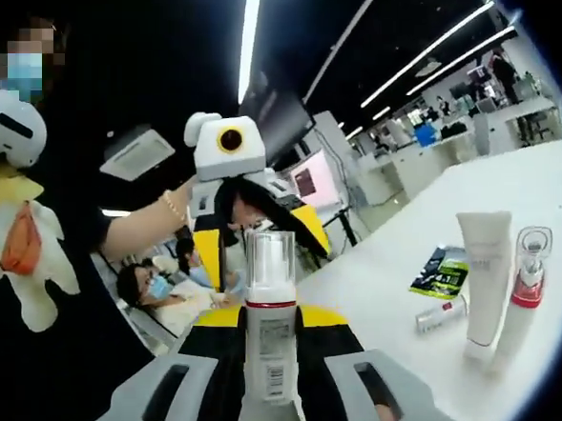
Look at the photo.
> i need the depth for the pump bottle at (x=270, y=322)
roughly 0.10 meters
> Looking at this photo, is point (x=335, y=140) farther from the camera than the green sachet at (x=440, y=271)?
yes
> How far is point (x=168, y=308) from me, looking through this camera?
roughly 0.68 meters
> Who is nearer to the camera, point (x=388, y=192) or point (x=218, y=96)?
point (x=218, y=96)
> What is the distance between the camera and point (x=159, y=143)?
roughly 2.26 meters
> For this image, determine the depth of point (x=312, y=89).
roughly 3.48 meters
